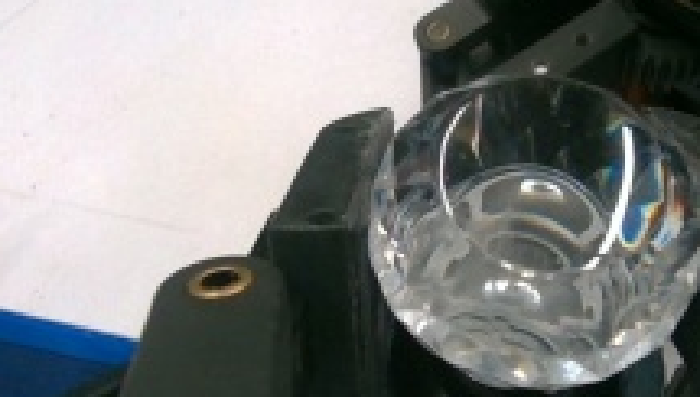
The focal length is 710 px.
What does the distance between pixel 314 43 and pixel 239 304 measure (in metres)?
0.291

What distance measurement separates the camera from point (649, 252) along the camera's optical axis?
75mm

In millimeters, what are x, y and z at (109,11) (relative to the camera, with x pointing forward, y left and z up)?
(370, 114, 90)

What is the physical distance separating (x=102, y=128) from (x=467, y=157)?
0.252 meters

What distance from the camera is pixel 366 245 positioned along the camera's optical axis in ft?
0.263

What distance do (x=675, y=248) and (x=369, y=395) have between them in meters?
0.039

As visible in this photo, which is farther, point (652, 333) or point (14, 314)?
point (14, 314)

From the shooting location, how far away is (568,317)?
0.073m

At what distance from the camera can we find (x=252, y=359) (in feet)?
0.217

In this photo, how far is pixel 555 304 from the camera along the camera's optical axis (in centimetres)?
7.4

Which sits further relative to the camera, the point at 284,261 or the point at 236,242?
the point at 236,242

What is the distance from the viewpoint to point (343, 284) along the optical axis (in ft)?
0.260

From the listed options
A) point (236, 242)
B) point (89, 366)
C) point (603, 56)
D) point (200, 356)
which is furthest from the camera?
point (236, 242)

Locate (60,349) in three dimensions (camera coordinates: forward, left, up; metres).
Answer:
(0.215, 0.080, -0.043)

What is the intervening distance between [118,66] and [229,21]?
2.30 inches

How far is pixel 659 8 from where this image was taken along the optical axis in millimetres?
131

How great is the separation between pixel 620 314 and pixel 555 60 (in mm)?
75

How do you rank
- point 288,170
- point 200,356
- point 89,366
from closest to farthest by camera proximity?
1. point 200,356
2. point 89,366
3. point 288,170

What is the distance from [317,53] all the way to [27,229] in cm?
14.7

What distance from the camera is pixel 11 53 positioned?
34.4cm

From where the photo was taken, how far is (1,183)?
28.4 cm

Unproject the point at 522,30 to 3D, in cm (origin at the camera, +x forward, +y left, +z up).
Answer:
(15.1, -3.8, 3.7)
